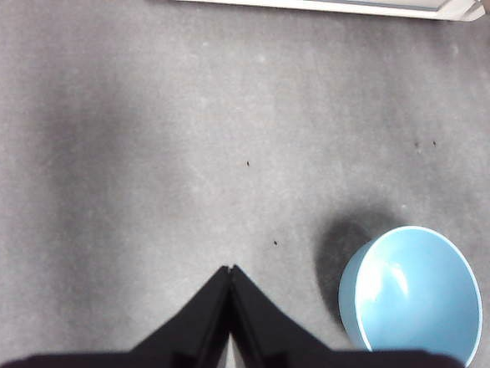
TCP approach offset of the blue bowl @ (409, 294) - 18 cm
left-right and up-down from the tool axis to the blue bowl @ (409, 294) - 16 cm right, 13 cm down
